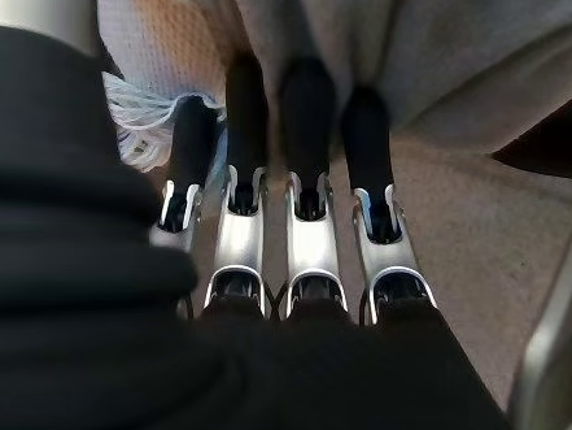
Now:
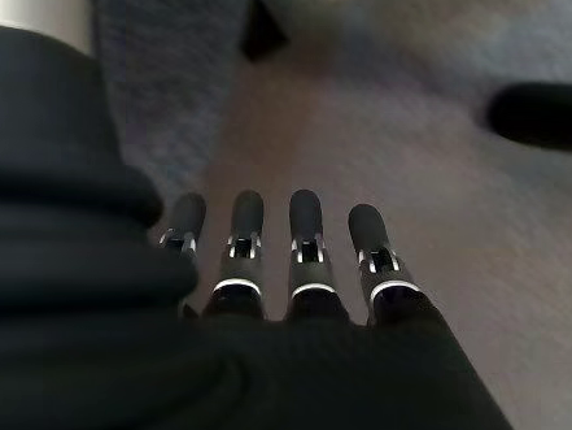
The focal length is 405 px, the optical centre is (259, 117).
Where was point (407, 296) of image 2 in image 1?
on the gripper
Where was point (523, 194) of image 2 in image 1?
[513, 222]
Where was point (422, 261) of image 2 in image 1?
hidden
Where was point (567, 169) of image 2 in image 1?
[570, 194]
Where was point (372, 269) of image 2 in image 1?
on the gripper
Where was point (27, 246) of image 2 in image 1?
on the gripper
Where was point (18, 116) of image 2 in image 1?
on the gripper
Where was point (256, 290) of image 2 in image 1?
on the gripper
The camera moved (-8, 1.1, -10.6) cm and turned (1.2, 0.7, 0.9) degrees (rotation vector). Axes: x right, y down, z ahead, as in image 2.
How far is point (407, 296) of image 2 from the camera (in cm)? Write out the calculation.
Match in image 1: it moves with the camera, so can't triangulate
Depth: about 10.4 cm
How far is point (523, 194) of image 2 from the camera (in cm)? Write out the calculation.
Match in image 1: (513, 222)
Lens distortion: too large to triangulate
Depth: about 49.9 cm
